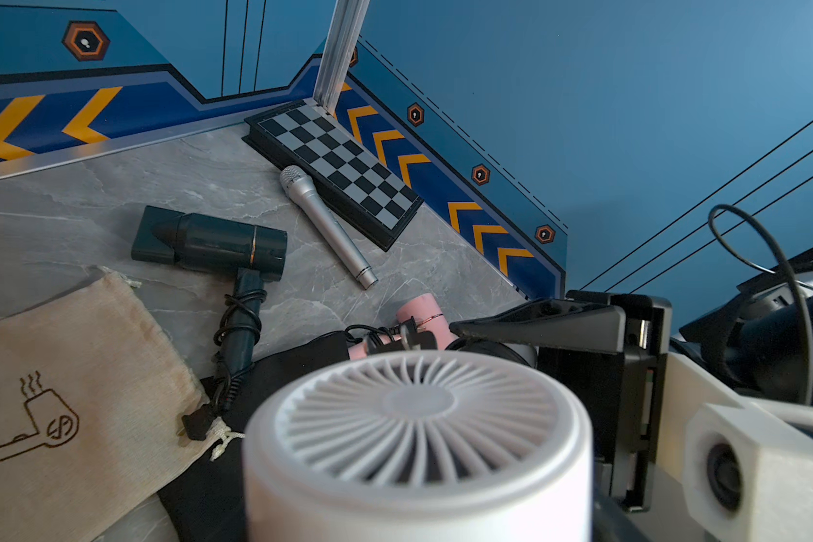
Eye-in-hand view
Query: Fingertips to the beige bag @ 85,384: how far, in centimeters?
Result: 38.7 cm
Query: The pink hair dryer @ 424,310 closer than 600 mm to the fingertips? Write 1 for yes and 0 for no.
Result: 1
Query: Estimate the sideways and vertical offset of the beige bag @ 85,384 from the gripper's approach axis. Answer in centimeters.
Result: 32.2 cm to the left, 12.8 cm down
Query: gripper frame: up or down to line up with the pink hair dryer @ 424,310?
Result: down
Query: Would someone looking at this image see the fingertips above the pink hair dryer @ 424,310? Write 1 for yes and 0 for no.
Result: 0
